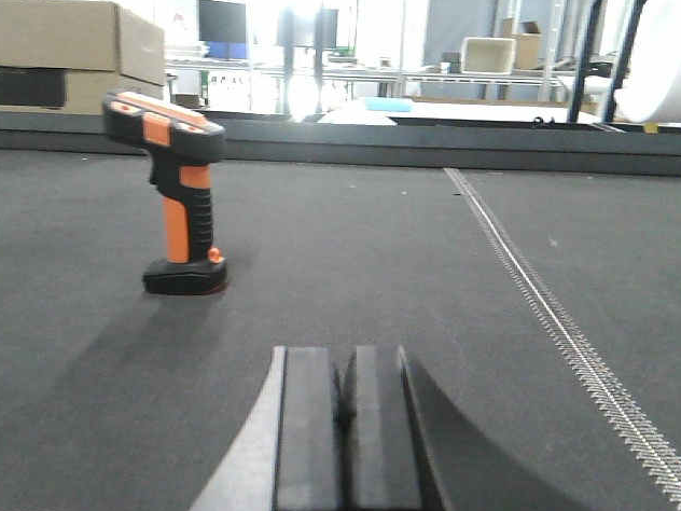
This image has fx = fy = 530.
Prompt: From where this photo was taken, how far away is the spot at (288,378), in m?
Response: 0.102 meters

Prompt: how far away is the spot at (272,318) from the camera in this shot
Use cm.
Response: 46.4 centimeters

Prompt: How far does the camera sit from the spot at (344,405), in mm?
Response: 97 millimeters

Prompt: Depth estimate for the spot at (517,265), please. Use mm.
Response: 604 millimeters

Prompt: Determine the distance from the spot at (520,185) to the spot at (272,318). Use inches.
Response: 25.1 inches

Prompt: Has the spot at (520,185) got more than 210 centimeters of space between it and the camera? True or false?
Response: false

